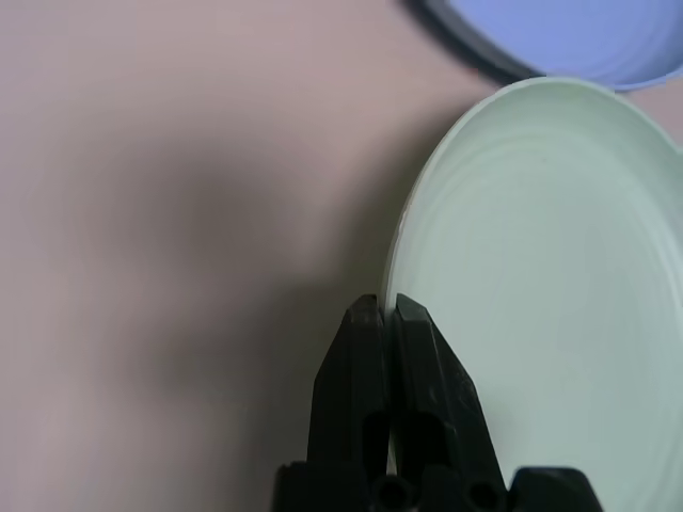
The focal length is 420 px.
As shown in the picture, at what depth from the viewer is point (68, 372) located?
135mm

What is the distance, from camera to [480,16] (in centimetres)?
18.5

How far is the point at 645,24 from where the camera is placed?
0.21 meters

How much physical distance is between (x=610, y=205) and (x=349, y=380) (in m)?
0.15

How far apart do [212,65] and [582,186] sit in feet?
0.51

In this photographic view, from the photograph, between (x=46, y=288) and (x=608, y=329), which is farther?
(x=608, y=329)

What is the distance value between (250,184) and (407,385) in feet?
0.35

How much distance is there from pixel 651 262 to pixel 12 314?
0.24 meters

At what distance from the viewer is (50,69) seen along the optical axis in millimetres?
145

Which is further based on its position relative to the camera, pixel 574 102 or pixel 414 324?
pixel 574 102

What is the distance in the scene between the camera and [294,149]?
0.17 meters

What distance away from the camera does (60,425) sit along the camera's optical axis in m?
0.13

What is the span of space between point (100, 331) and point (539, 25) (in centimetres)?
22.7

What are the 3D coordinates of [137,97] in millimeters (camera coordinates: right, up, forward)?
(-76, 60, 151)

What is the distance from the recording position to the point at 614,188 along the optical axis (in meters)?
0.17

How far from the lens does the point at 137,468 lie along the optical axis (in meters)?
0.14

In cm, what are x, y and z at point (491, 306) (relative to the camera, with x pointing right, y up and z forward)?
(5.5, -1.7, 15.5)

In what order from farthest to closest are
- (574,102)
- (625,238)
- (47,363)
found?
(625,238)
(574,102)
(47,363)

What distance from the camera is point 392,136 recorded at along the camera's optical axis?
0.18 meters

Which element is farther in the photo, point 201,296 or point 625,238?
point 625,238

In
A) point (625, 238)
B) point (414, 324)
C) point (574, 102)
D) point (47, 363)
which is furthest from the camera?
point (625, 238)

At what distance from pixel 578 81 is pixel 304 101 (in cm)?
10.2

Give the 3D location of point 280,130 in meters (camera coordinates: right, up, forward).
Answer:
(-0.025, 0.051, 0.164)
